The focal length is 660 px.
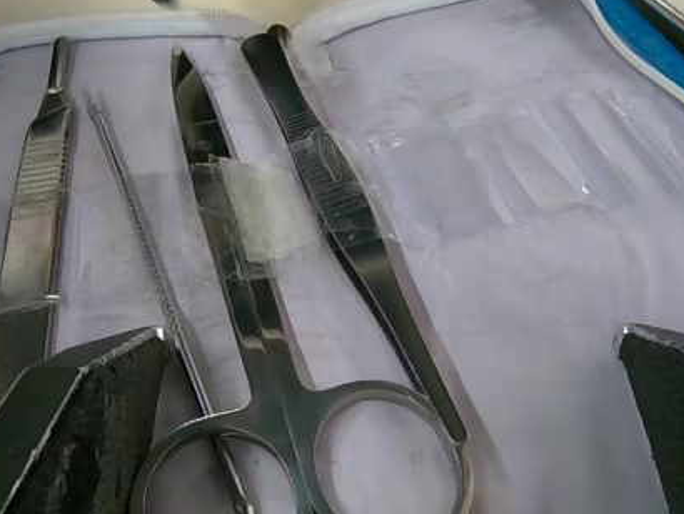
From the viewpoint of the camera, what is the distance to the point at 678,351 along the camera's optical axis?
0.081 metres

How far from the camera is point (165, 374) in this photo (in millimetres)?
102

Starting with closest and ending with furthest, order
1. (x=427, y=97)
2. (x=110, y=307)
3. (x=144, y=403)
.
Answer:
(x=144, y=403) → (x=110, y=307) → (x=427, y=97)

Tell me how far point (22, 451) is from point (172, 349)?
45 millimetres

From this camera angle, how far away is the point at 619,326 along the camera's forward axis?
0.102 metres

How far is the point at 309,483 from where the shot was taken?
0.088 meters

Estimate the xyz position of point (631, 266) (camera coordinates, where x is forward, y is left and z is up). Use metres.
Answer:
(0.112, -0.049, -0.002)

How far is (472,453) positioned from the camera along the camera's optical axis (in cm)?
9.3

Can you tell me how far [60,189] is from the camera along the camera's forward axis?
127mm

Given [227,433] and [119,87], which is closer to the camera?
[227,433]

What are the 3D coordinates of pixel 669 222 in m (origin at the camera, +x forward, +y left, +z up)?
(0.118, -0.058, 0.006)

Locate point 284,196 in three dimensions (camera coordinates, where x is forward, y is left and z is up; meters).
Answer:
(0.127, 0.011, 0.012)

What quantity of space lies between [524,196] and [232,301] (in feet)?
0.188

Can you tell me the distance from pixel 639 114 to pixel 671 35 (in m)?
0.035

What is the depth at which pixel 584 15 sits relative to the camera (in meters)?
0.162

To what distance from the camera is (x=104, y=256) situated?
0.386ft

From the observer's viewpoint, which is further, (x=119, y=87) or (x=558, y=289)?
(x=119, y=87)

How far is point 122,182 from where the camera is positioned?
12.9cm

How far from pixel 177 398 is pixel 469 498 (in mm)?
46

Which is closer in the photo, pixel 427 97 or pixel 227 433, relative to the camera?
pixel 227 433

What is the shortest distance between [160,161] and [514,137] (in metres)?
0.072

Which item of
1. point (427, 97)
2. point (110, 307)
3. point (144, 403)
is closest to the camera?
point (144, 403)

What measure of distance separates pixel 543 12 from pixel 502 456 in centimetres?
11.9
